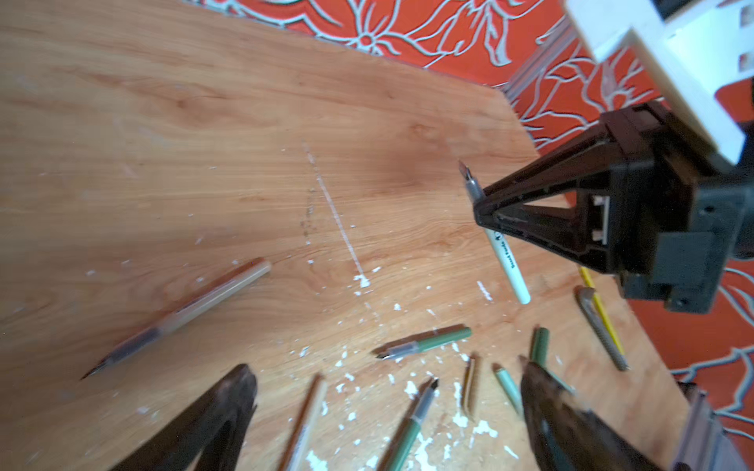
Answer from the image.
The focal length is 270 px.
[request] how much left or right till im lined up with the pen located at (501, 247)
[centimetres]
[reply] 9.2 right
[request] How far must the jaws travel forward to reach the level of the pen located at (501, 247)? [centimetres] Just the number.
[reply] 11.2
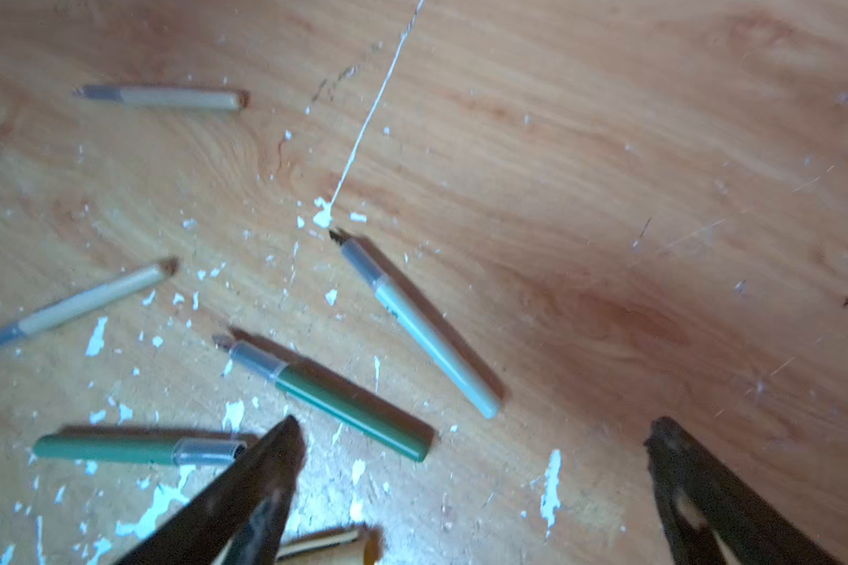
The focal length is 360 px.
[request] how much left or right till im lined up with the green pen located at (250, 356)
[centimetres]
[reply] 11.2 left
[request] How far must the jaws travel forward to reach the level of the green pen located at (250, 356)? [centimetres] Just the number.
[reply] 7.7
